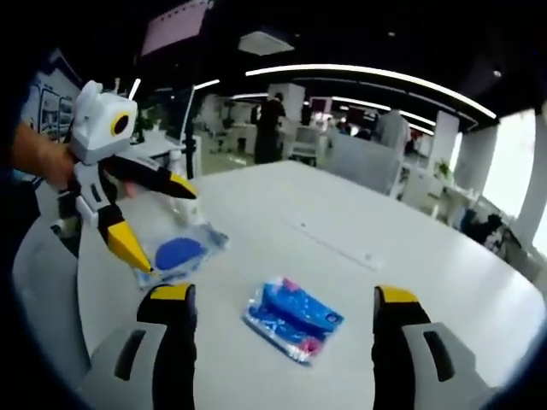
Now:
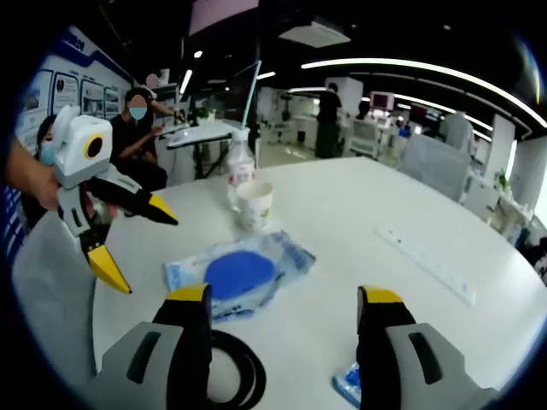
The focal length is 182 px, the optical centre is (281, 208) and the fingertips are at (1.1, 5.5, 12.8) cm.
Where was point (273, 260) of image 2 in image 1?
[200, 242]
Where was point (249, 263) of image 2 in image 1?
[185, 245]
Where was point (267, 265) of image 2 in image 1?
[196, 245]
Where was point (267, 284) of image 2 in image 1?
[195, 257]
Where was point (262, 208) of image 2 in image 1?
[191, 207]
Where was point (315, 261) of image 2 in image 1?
[228, 240]
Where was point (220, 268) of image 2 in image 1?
[166, 250]
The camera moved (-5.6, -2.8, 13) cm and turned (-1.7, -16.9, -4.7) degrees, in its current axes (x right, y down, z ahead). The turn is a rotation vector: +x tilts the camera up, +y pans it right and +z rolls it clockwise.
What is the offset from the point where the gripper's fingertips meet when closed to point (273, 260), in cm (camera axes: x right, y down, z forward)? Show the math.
Match in image 1: (200, 242)
Lens distortion: small
With the camera's turn undone = (200, 242) rotated by (1.7, 16.9, 4.7) degrees = (257, 230)
Disparity in y = 230 - 260 = -30 px
Pixels from centre = 230 - 208 = 22 px
Depth = (focal length × move down - pixels from centre × move ahead) / disparity = (182 × (-2.8) - 22 × 13) / (-30) = (-509.6 - 286) / (-30) = -795.6 / (-30) = 26.5 cm
Right of the camera ≈ -1.2 cm
Down from the camera ≈ 7.9 cm
Offset = (right, down, depth) - fingertips = (-1.2, 7.9, 26.5) - (1.1, 5.5, 12.8) = (-2.3, 2.4, 13.7) cm
Between the fingers? no
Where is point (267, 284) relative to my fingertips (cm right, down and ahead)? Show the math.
Match in image 1: (195, 257)
Lens distortion: significant, but it mostly cancels in the depth
With the camera's turn undone = (195, 257) rotated by (1.7, 16.9, 4.7) degrees = (251, 243)
Disparity in y = 243 - 284 = -41 px
Pixels from centre = 243 - 208 = 35 px
Depth = (focal length × move down - pixels from centre × move ahead) / disparity = (182 × (-2.8) - 35 × 13) / (-41) = (-509.6 - 455) / (-41) = -964.6 / (-41) = 23.5 cm
Right of the camera ≈ -2.1 cm
Down from the camera ≈ 10.6 cm
Offset = (right, down, depth) - fingertips = (-2.1, 10.6, 23.5) - (1.1, 5.5, 12.8) = (-3.2, 5.1, 10.7) cm
Between the fingers? no
